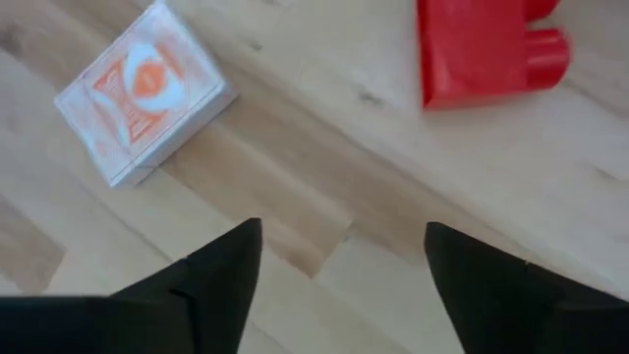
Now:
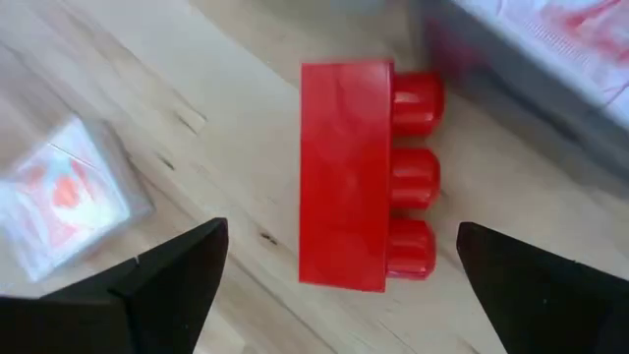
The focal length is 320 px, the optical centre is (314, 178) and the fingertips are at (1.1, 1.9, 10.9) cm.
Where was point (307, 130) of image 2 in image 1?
out of view
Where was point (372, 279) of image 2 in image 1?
[516, 71]
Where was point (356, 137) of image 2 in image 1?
out of view
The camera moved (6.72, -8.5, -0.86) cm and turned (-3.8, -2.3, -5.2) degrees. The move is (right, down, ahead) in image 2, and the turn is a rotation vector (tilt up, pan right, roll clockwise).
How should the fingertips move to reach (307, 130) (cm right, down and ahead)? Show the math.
Match in image 1: out of view, so can't triangulate
Estimated depth: about 13.4 cm
Right of the camera = (x - centre x) * depth / focal length = (307 - 314) * 13.4 / 320 = -0.3 cm
Down from the camera = (y - centre y) * depth / focal length = (130 - 178) * 13.4 / 320 = -2.0 cm
Offset = (right, down, depth) - fingertips = (-0.3, -2.0, 13.4) - (1.1, 1.9, 10.9) = (-1.4, -3.9, 2.5) cm
Would closing now pinch that exact spot? no
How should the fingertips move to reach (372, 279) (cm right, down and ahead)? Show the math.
Match in image 1: (516, 71)
Lens distortion: small
With the camera's turn undone = (516, 71) rotated by (3.8, 2.3, 5.2) degrees = (550, 64)
Disparity in y = 64 - 279 = -215 px
Pixels from centre = 64 - 178 = -114 px
Depth = (focal length * move down - pixels from centre * move ahead) / disparity = (320 * (-8.5) - (-114) * (-0.86)) / (-215) = (-2720 - 98.04) / (-215) = -2818.04 / (-215) = 13.1 cm
Right of the camera = (x - centre x) * depth / focal length = (372 - 314) * 13.1 / 320 = 2.4 cm
Down from the camera = (y - centre y) * depth / focal length = (279 - 178) * 13.1 / 320 = 4.1 cm
Offset = (right, down, depth) - fingertips = (2.4, 4.1, 13.1) - (1.1, 1.9, 10.9) = (1.3, 2.2, 2.2) cm
Would closing now pinch that exact spot? no
